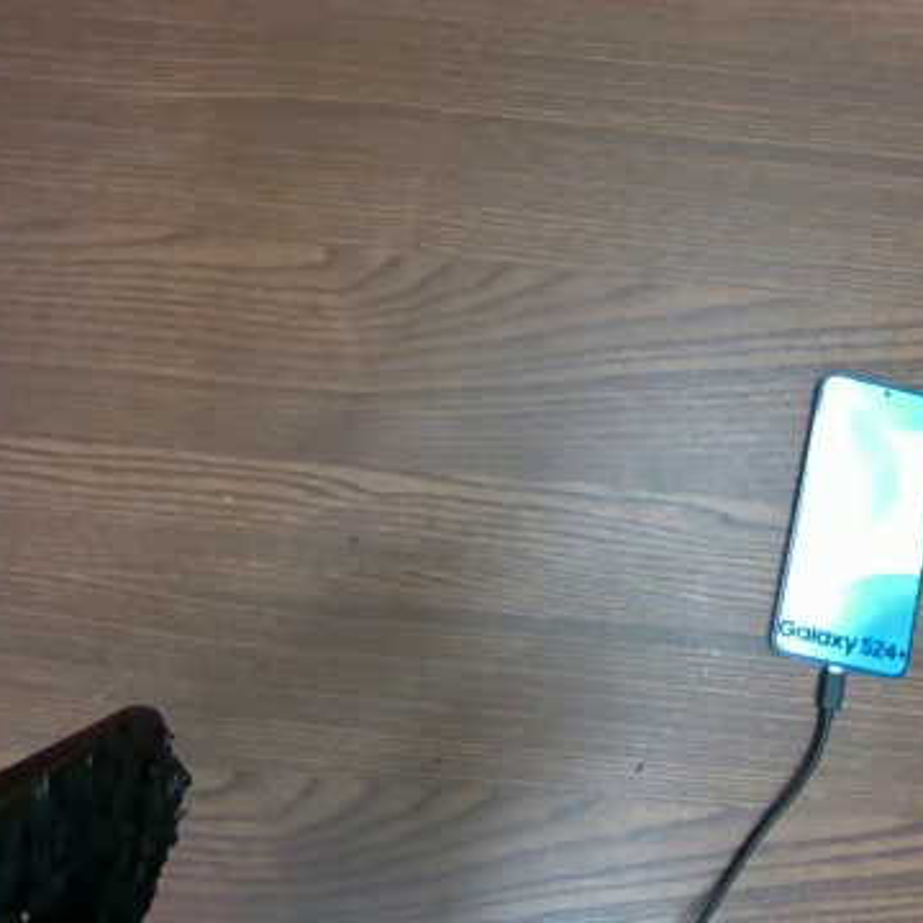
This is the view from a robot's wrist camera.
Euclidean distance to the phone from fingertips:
15.6 inches.
